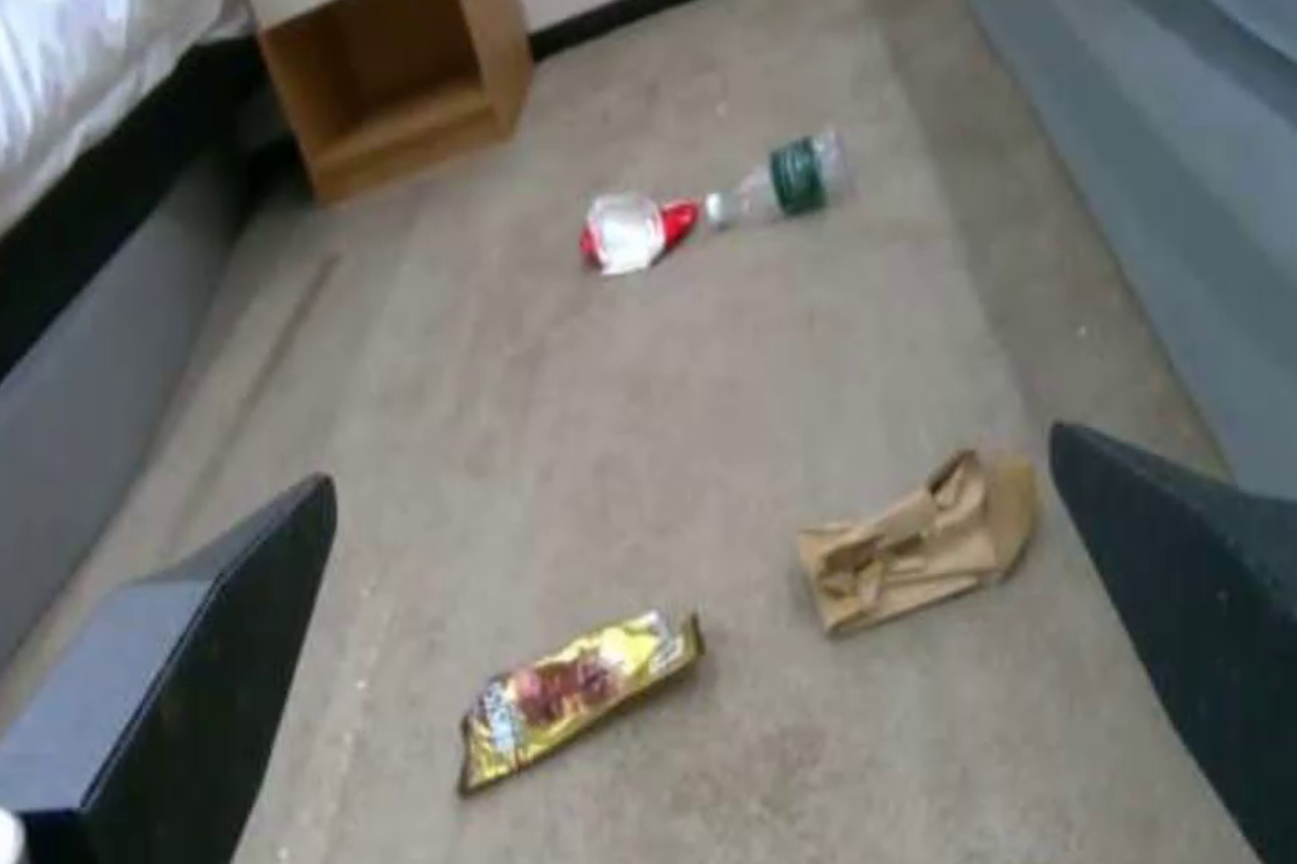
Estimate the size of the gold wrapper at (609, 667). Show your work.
Physical span ≈ 19.9 cm
Opposite edges: (465, 747), (696, 621)
Span in the image = √((696 − 465)² + (747 − 621)²) = 263 px
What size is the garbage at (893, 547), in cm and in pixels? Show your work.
Physical span ≈ 17.7 cm
Opposite edges: (808, 579), (1036, 495)
Span in the image = √((1036 − 808)² + (579 − 495)²) = 243 px
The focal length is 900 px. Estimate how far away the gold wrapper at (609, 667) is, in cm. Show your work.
Distance = focal length × physical span / span in the image = 900 × 19.9 / 263 = 68.1 cm
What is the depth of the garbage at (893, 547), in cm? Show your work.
Distance = focal length × physical span / span in the image = 900 × 17.7 / 243 = 65.6 cm
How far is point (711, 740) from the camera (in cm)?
65.8
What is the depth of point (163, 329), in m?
1.412
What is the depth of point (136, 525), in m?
1.168
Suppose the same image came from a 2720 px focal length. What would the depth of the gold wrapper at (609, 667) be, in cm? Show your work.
Distance = focal length × physical span / span in the image = 2720 × 19.9 / 263 = 205.8 cm
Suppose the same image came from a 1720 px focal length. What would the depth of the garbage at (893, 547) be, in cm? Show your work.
Distance = focal length × physical span / span in the image = 1720 × 17.7 / 243 = 125.3 cm
